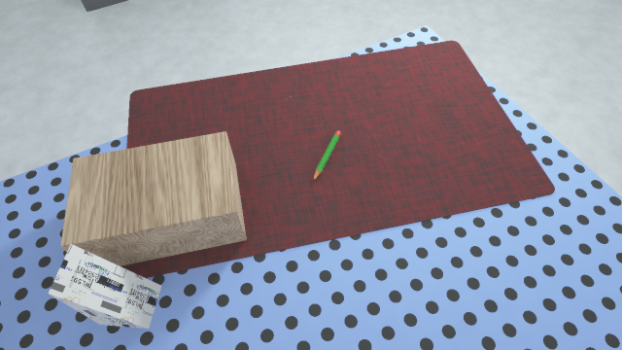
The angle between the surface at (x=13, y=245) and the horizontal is 0 degrees.
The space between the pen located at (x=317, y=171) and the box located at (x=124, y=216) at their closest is 10.7 cm.
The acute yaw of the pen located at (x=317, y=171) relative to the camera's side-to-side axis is 66 degrees.
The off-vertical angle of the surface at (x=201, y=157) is 90 degrees.
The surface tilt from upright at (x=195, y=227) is 0 degrees.
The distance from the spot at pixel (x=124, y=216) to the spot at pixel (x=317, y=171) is 26.6 cm.
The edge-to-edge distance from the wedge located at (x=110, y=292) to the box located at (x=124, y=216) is 2.0 cm.
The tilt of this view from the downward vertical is 35 degrees.
